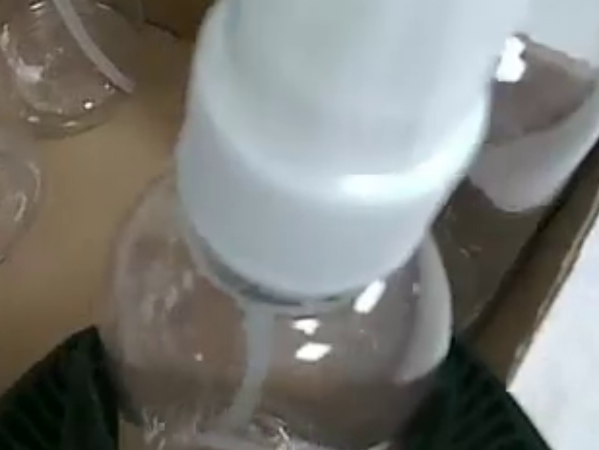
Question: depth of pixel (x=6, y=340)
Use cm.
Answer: 18.7 cm

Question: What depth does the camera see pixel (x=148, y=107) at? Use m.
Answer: 0.220 m

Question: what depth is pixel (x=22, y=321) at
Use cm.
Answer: 19.0 cm

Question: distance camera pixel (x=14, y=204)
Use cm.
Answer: 19.7 cm

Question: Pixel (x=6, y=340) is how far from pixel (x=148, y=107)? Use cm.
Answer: 6.9 cm

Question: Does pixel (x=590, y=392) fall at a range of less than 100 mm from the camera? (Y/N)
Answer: N

